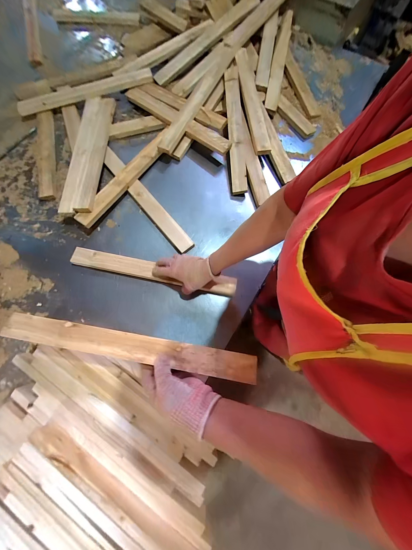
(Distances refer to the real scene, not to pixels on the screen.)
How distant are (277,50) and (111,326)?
1.355m

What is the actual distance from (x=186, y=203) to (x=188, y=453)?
679 millimetres

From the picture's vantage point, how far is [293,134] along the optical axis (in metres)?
0.765

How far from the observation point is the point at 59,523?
36.2 cm

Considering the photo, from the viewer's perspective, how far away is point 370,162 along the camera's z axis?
0.181 m

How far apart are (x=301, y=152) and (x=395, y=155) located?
0.707 metres

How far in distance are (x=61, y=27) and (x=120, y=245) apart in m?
1.363

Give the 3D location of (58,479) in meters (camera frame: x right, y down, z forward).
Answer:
(-0.288, 0.397, 0.380)

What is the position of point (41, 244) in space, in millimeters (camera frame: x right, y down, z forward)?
(-522, -96, 617)

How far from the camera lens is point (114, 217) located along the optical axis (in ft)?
2.171

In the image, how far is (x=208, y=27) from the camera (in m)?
0.869

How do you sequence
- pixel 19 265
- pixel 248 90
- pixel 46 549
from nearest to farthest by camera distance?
pixel 46 549 → pixel 19 265 → pixel 248 90

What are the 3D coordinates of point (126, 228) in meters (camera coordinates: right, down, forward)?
(-0.266, -0.157, 0.653)

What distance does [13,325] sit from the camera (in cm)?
40.1

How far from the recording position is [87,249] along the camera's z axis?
596 mm

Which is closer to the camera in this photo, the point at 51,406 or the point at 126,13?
the point at 51,406

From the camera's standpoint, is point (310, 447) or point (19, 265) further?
point (19, 265)

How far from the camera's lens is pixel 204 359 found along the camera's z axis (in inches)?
14.72

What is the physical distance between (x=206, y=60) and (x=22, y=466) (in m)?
1.385

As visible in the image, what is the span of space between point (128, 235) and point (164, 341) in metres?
0.406

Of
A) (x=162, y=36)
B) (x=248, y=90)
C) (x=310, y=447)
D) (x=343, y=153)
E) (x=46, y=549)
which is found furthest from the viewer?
(x=162, y=36)

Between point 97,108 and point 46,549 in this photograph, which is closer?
point 46,549

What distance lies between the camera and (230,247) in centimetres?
42.2
